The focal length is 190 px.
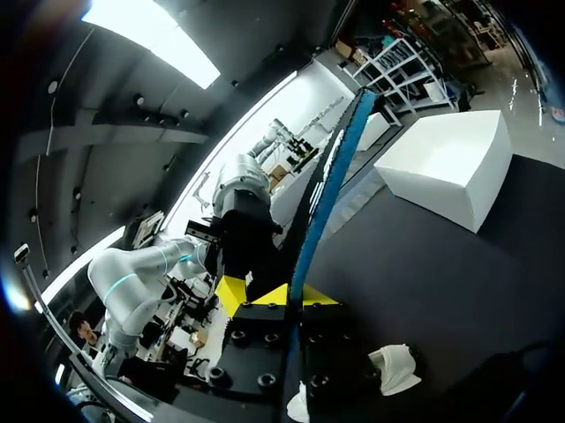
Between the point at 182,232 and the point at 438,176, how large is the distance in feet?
19.572

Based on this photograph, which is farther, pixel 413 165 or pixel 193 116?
pixel 193 116

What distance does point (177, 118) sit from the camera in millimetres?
2729

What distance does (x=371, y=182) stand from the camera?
2.623 feet

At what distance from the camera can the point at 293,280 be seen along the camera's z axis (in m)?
0.093

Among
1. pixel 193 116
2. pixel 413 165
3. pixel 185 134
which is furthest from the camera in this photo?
pixel 193 116

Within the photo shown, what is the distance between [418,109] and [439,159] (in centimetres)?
377.7

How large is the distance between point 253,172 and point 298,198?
1338 mm

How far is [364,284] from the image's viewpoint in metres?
0.447

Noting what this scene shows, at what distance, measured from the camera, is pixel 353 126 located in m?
0.068

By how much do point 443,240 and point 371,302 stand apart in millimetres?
231

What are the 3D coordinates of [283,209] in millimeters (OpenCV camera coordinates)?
(-116, -74, 1783)

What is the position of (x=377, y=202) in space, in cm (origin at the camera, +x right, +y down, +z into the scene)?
(31.5, -5.7, 66.8)

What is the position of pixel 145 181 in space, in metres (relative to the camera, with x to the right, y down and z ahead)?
(-3.717, -0.887, 3.399)

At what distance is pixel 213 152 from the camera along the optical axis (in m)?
4.114

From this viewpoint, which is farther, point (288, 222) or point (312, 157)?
point (312, 157)

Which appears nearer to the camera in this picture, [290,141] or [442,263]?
[442,263]

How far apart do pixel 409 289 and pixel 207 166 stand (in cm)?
507.3

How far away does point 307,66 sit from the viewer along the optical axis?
367.0cm

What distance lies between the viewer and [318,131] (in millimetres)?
3735

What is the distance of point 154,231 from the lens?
430.3 cm

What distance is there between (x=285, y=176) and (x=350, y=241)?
12.893ft

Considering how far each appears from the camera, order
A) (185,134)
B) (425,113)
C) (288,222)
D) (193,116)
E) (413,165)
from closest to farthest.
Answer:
(413,165)
(288,222)
(425,113)
(185,134)
(193,116)
